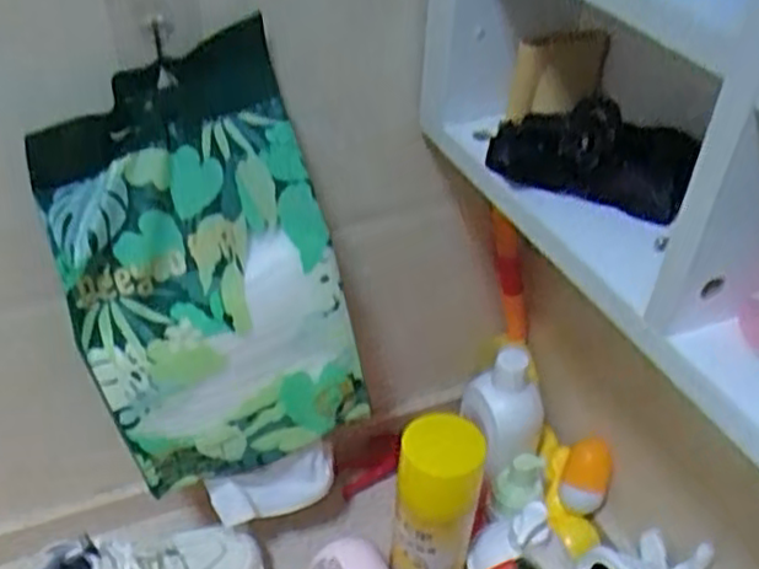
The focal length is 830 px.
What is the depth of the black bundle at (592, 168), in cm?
52.8
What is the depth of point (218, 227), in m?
0.592
